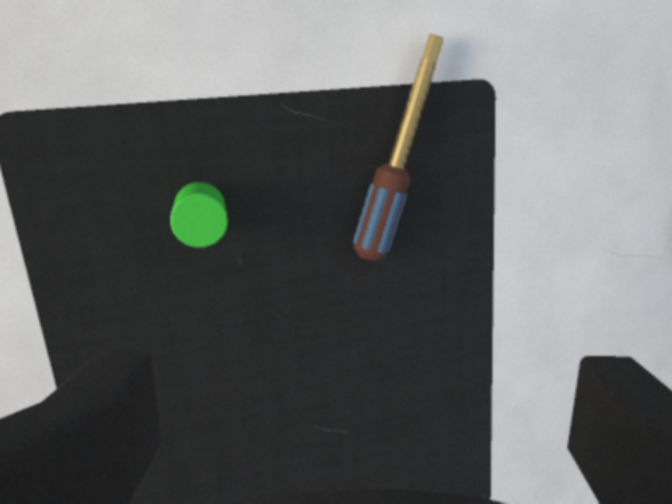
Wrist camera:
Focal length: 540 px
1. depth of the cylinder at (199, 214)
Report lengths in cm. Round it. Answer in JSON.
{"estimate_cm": 20}
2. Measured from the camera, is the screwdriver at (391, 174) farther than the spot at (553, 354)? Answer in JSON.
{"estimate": false}
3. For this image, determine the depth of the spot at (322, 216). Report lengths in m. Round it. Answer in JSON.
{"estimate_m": 0.24}
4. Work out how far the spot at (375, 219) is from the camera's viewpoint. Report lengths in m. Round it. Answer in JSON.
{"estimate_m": 0.23}
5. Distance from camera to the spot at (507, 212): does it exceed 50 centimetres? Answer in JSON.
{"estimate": false}
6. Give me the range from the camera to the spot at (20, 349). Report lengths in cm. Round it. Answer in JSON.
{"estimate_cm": 23}
